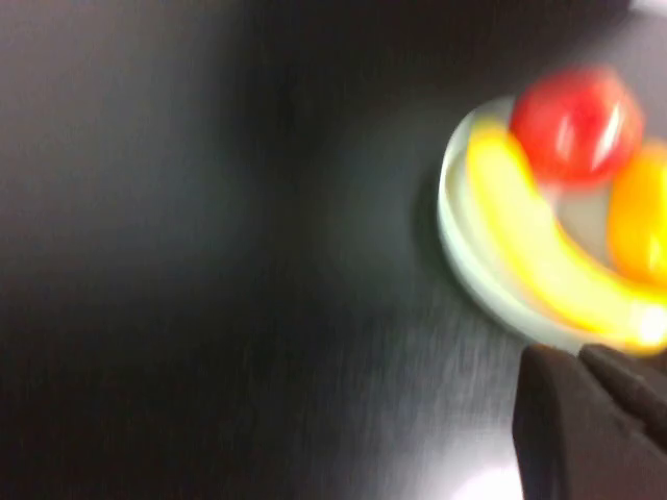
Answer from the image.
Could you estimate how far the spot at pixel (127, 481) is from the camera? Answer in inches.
Approx. 11.6 in.
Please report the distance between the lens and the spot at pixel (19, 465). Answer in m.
Approx. 0.291 m.
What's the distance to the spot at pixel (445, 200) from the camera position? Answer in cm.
Approx. 38.9 cm.
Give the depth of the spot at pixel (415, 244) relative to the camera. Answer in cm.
Approx. 37.4 cm.
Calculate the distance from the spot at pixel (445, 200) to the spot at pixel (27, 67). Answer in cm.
Approx. 26.7 cm.
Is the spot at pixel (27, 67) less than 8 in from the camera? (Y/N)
N.
